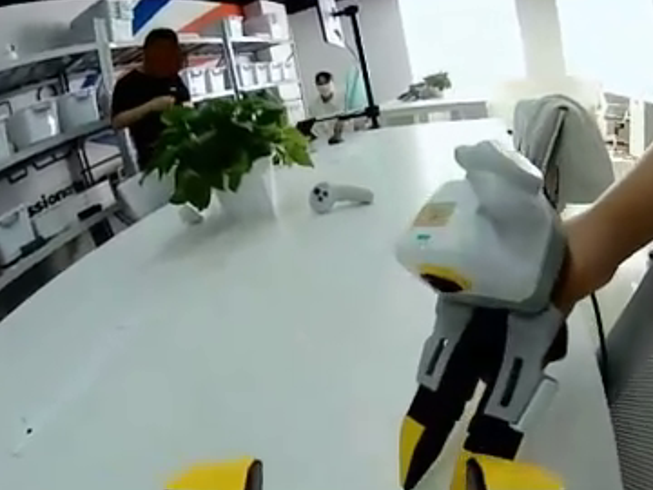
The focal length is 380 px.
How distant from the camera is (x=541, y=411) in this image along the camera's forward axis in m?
0.160

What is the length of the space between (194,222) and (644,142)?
15.596 feet

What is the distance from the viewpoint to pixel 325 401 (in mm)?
302

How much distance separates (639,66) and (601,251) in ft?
19.806

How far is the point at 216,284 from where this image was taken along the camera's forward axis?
57.2cm

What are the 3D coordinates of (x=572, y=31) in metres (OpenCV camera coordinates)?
(3.305, -3.195, 4.013)

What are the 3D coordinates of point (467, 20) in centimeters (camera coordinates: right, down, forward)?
(187.5, -330.8, 459.2)

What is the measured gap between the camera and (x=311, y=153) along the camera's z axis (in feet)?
5.106

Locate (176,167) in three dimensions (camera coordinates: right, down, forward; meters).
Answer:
(-0.326, -0.171, 0.779)

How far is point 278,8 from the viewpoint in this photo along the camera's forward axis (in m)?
4.557

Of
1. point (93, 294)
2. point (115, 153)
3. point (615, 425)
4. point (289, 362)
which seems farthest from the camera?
point (115, 153)

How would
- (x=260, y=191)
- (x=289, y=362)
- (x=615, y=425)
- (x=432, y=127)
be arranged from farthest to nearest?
1. (x=432, y=127)
2. (x=260, y=191)
3. (x=289, y=362)
4. (x=615, y=425)

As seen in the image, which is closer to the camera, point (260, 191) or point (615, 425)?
point (615, 425)

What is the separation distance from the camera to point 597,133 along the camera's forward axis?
68.8 centimetres

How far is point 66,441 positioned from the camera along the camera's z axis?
30.3 centimetres

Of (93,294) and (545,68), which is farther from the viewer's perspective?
(545,68)

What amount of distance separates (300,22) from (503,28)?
3036 mm

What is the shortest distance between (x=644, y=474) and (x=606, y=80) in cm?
590.4

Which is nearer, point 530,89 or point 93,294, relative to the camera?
point 93,294

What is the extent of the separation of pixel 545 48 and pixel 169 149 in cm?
556.8

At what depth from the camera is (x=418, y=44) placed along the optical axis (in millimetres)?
4977

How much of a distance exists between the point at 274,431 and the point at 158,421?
127 millimetres

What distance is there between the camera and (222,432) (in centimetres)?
29.1
